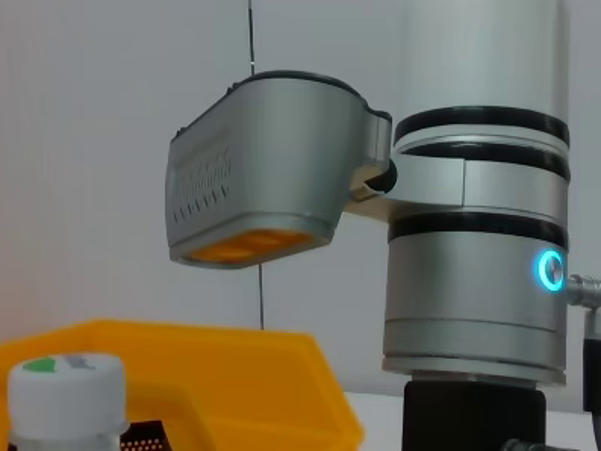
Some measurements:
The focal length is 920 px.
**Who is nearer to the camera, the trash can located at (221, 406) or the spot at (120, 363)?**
The spot at (120, 363) is the nearer one.

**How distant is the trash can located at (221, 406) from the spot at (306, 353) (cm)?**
7.6 centimetres or so.

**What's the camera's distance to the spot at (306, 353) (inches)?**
I'd say 23.0 inches.

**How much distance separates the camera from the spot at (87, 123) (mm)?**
720 millimetres or so.

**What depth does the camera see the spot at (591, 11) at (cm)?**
83.9 centimetres or so.

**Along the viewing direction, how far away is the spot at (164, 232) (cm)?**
I'd say 81.9 centimetres.

